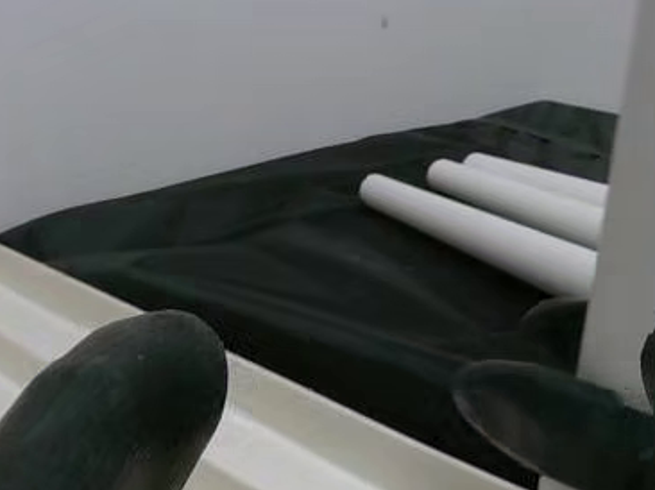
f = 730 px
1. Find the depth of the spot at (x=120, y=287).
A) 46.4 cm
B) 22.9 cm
A) 46.4 cm
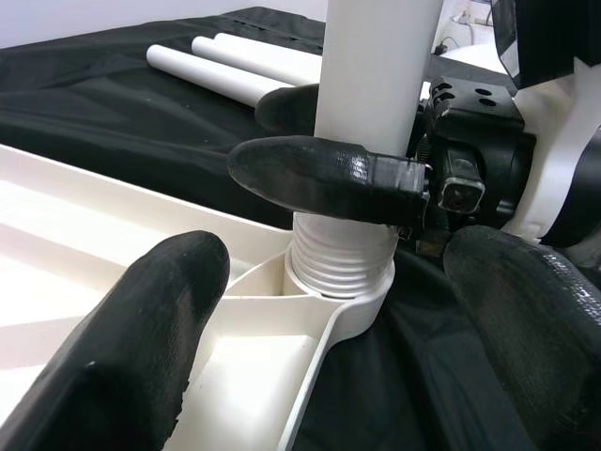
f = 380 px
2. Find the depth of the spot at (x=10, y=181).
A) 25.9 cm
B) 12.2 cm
A) 25.9 cm
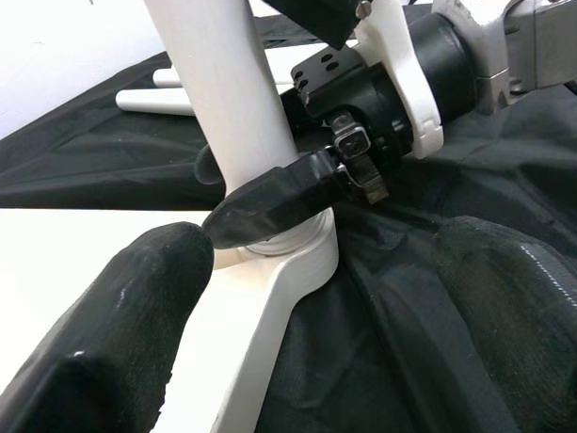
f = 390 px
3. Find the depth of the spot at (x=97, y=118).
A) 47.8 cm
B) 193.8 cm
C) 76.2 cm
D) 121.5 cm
A) 47.8 cm
